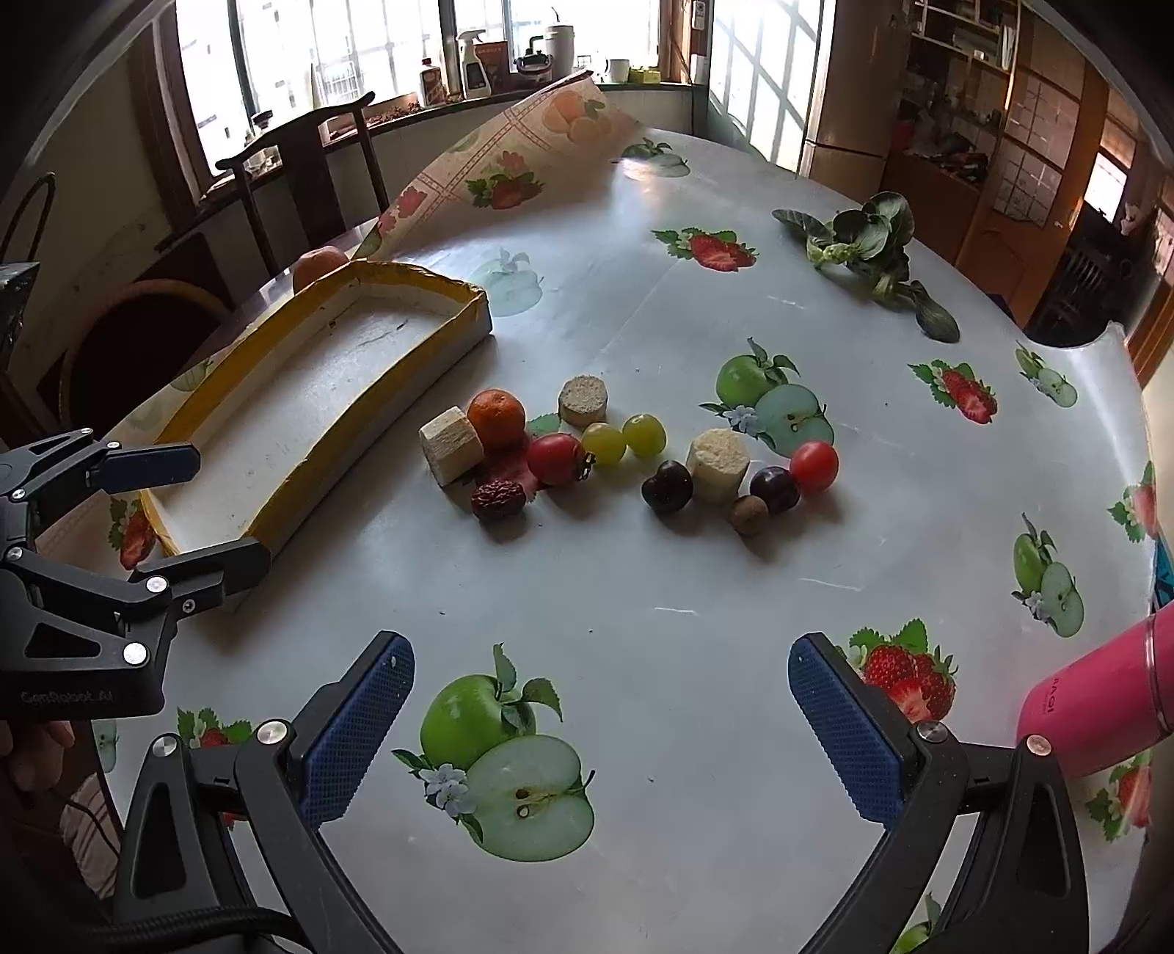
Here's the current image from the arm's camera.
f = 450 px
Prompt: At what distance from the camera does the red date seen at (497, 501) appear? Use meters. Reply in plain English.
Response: The z-distance from the camera to the red date seen at (497, 501) is 0.234m.

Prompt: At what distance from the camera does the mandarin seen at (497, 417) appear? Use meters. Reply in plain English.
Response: The z-distance from the camera to the mandarin seen at (497, 417) is 0.254m.

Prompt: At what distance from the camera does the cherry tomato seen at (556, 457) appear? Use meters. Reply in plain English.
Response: The z-distance from the camera to the cherry tomato seen at (556, 457) is 0.241m.

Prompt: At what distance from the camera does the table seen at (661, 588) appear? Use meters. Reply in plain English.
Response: The z-distance from the camera to the table seen at (661, 588) is 0.221m.

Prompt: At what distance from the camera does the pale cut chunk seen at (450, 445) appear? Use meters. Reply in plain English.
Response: The z-distance from the camera to the pale cut chunk seen at (450, 445) is 0.239m.

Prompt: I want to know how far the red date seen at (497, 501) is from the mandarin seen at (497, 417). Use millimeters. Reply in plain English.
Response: The distance from the red date seen at (497, 501) to the mandarin seen at (497, 417) is 53mm.

